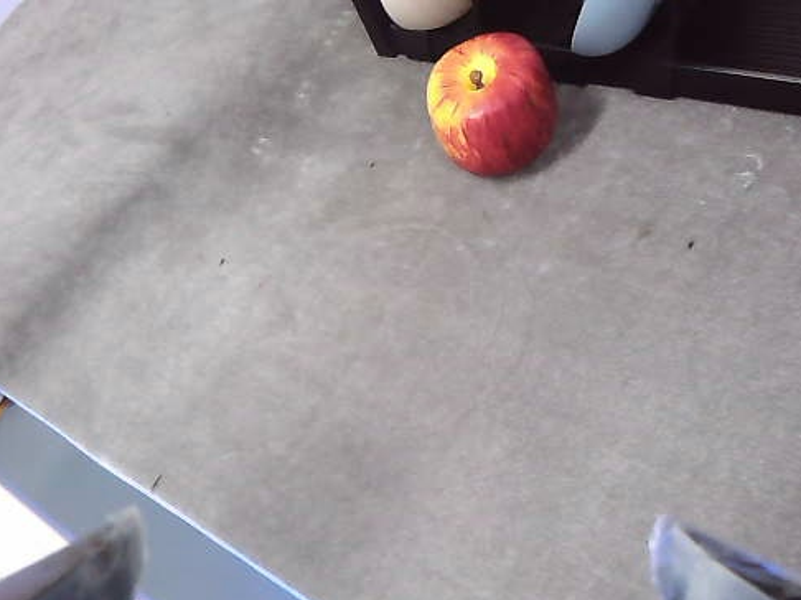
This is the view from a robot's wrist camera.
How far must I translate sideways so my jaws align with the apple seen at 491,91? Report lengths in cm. 4.8 cm to the right
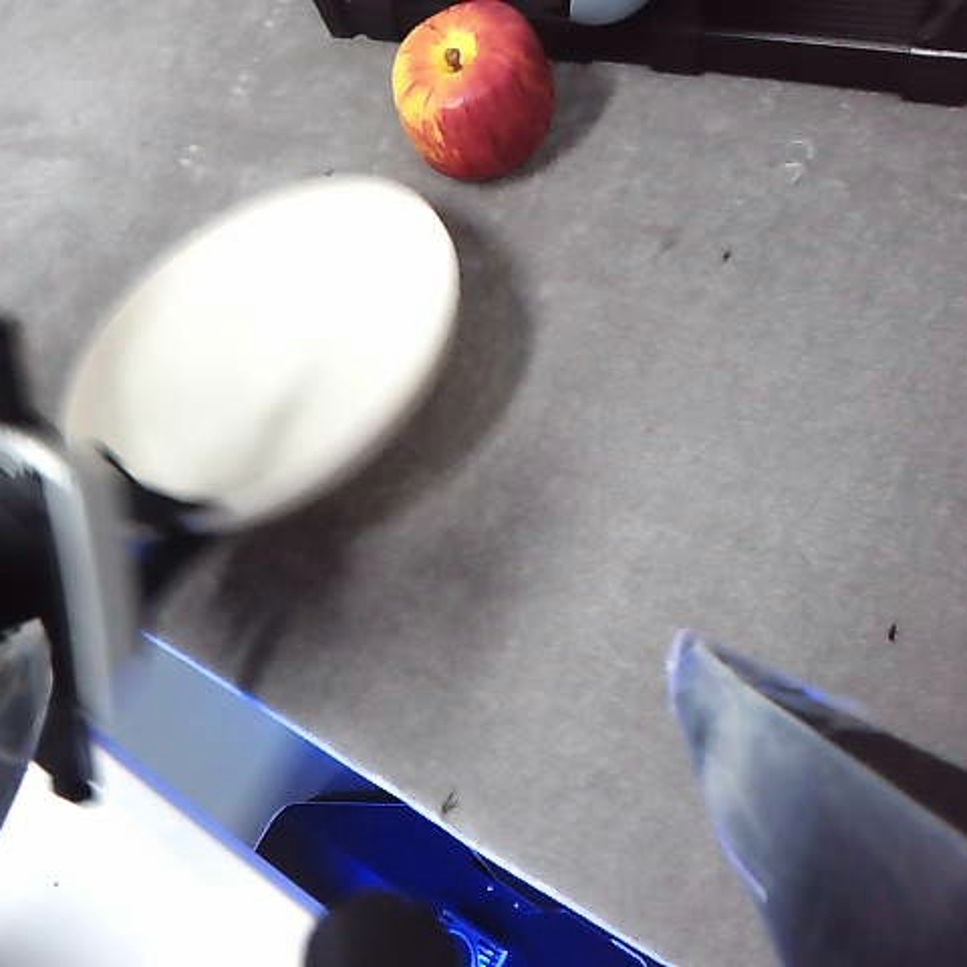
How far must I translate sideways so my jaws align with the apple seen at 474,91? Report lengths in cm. 4.7 cm to the right
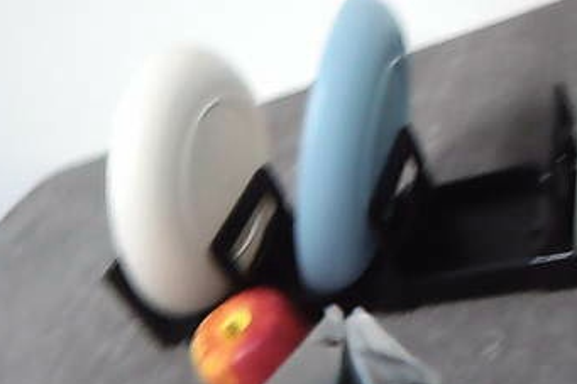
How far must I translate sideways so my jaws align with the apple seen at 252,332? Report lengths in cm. 5.4 cm to the left
